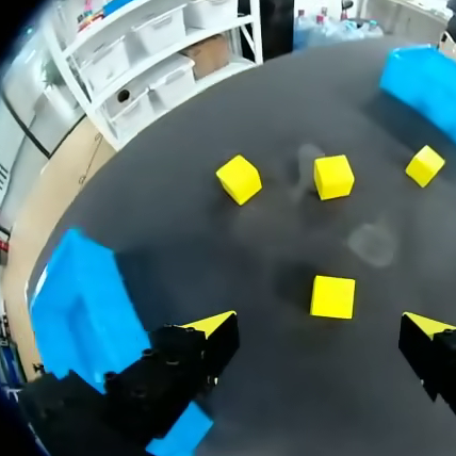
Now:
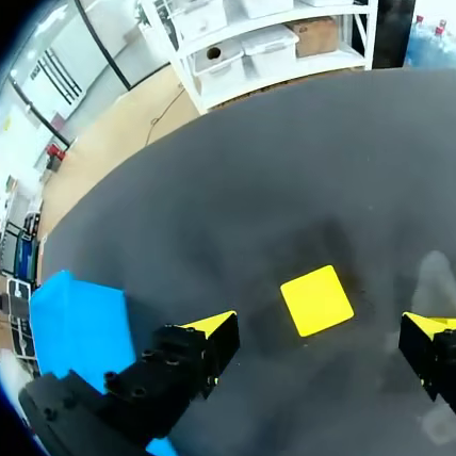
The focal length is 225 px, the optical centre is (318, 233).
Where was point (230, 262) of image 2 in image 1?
[188, 191]
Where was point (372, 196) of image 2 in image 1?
[262, 132]
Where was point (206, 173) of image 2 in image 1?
[160, 155]
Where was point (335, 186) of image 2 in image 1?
[239, 134]
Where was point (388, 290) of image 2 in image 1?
[285, 171]
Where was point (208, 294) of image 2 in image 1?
[178, 215]
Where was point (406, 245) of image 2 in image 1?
[289, 147]
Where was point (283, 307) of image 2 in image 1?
[226, 200]
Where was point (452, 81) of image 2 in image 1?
[312, 56]
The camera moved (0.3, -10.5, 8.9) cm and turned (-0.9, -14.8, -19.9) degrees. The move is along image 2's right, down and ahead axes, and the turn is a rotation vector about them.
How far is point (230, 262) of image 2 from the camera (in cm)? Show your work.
Same point in image 1: (188, 191)
Lens distortion: too large to triangulate
Estimated depth: about 14.9 cm
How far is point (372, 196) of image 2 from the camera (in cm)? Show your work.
Same point in image 1: (262, 132)
Lens distortion: too large to triangulate
Estimated depth: about 16.1 cm
